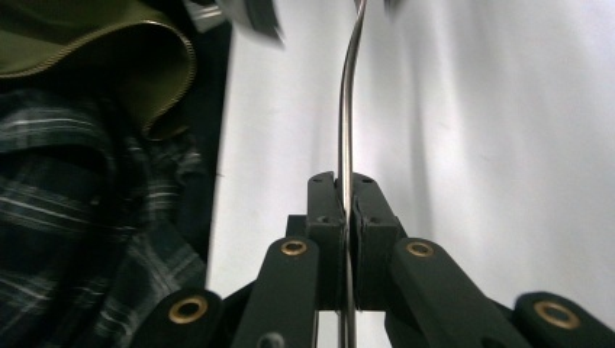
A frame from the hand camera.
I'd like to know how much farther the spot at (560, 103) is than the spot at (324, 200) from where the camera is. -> 4.6 cm behind.
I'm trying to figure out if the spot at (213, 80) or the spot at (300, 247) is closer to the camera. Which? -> The spot at (300, 247) is closer to the camera.
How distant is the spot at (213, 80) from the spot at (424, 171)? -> Roughly 19.6 cm in a straight line.
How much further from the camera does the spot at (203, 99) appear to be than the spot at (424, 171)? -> That's about 12.2 cm.
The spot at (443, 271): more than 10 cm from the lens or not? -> No.
